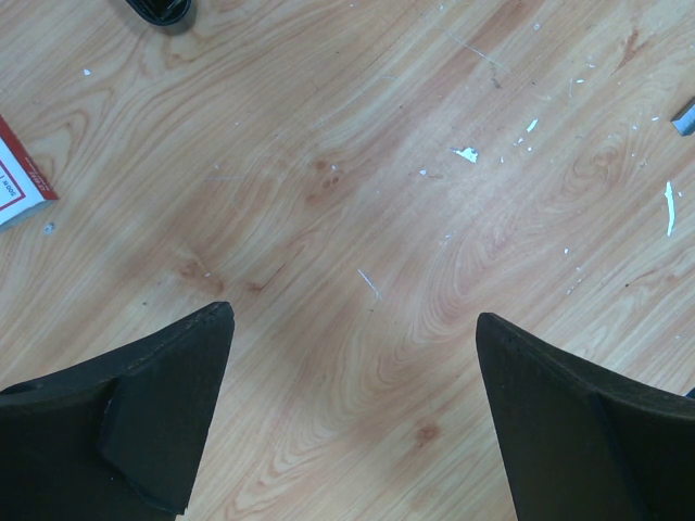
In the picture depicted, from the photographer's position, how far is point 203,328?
12.3cm

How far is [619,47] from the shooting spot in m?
0.246

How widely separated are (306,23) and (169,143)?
97 mm

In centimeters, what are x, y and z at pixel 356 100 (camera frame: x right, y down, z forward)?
(0.1, -9.0, 23.3)

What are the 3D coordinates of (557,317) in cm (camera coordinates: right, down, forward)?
(12.8, 3.4, 26.6)

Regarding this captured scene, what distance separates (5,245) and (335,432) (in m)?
0.210

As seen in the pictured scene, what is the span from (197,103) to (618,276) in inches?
10.67

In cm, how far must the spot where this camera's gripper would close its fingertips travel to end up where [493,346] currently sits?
4.8

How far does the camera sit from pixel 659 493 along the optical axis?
61mm

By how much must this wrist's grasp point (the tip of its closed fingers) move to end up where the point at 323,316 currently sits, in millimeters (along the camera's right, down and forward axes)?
(-17, 12, 99)

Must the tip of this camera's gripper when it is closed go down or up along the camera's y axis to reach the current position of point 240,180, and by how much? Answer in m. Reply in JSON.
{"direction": "up", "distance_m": 0.064}

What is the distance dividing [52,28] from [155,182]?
0.088 meters

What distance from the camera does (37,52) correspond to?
211 mm

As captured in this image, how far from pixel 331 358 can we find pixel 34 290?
0.549 feet

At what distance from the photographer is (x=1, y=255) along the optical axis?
0.223 m

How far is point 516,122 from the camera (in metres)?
0.245

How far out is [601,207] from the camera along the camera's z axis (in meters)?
0.259

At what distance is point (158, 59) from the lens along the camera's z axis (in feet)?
0.714

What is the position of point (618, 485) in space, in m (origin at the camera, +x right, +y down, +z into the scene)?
(0.043, 0.036, 0.068)

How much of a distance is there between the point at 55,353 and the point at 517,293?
270mm

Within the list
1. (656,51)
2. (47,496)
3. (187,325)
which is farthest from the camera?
(656,51)

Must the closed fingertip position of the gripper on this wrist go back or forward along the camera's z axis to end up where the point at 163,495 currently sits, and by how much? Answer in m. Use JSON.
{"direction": "back", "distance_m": 0.049}

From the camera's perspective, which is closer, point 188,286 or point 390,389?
point 188,286

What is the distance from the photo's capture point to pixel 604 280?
26.6 cm

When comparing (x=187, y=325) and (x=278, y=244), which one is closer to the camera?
(x=187, y=325)

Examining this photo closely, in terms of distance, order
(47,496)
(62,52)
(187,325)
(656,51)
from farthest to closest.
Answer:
(656,51) > (62,52) > (187,325) > (47,496)

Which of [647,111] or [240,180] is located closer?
[240,180]
